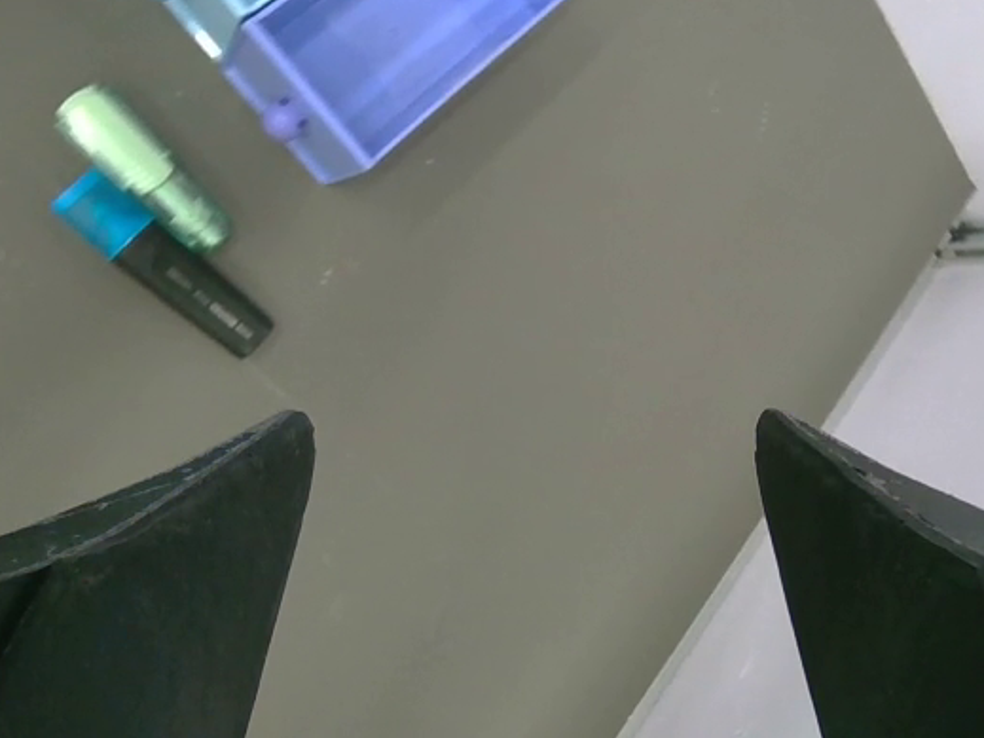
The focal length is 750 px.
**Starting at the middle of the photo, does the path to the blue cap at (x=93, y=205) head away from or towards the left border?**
towards

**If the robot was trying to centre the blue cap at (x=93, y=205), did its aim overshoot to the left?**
no

